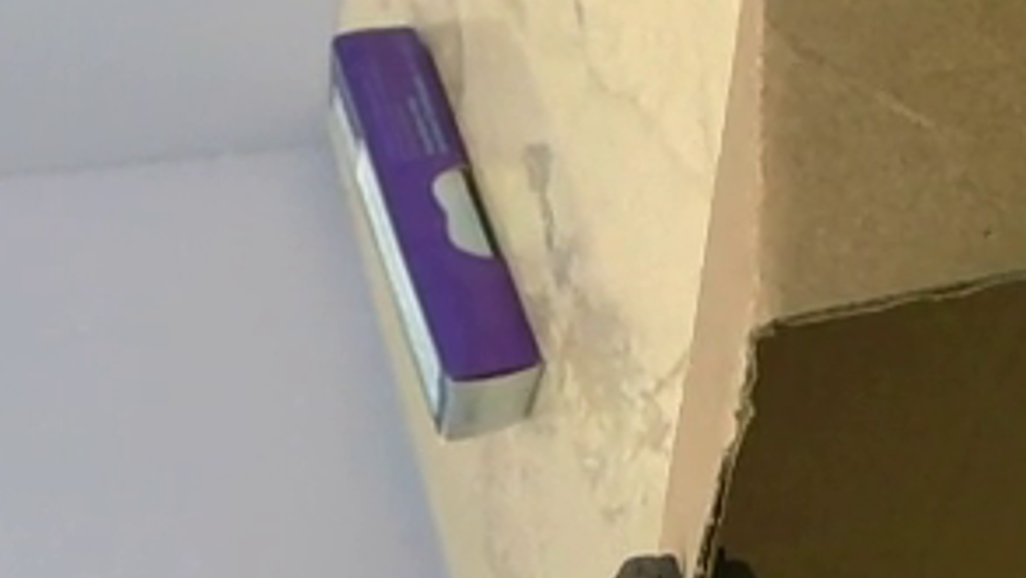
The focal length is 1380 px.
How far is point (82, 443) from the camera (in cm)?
80.1
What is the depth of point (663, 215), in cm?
41.8
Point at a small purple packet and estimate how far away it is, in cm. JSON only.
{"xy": [474, 345], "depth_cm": 55.6}
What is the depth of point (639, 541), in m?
0.498
